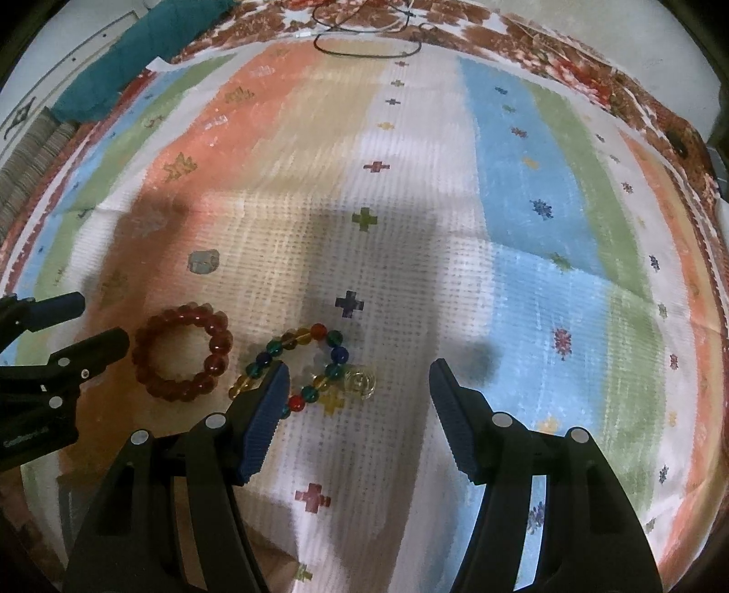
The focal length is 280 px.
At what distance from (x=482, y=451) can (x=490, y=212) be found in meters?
0.170

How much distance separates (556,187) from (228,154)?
304 millimetres

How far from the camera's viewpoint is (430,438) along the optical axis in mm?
132

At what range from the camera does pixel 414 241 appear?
170mm

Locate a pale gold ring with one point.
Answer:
(359,382)

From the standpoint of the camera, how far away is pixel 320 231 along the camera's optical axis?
17.6 centimetres

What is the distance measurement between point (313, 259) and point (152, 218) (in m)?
0.159

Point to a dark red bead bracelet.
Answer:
(182, 353)

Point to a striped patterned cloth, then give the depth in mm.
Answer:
[515,192], 195 mm

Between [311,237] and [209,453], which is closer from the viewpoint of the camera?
[209,453]

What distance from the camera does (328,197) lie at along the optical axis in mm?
185

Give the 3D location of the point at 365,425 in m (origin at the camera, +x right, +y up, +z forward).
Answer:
(0.001, -0.067, 0.137)

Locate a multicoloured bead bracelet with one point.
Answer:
(296, 370)

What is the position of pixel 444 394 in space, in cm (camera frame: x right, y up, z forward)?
(3.0, -3.6, 9.8)

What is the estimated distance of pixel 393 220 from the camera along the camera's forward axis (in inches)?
6.96

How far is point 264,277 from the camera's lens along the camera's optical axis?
0.547 feet

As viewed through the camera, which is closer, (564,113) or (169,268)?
(169,268)

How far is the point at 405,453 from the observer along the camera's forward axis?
0.130m

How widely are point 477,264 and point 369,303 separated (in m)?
0.070

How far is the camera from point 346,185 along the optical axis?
0.622 feet

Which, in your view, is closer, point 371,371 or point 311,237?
point 371,371
